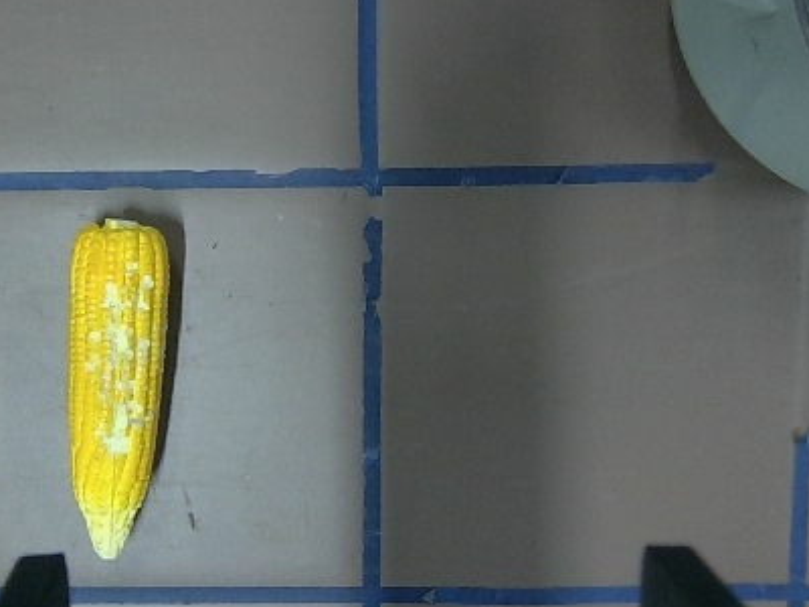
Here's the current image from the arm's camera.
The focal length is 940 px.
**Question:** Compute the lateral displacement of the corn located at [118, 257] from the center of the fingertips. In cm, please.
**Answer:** 9.3 to the left

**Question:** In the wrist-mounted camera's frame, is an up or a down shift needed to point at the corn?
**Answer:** up

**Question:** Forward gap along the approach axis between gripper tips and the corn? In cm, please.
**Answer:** 32.2

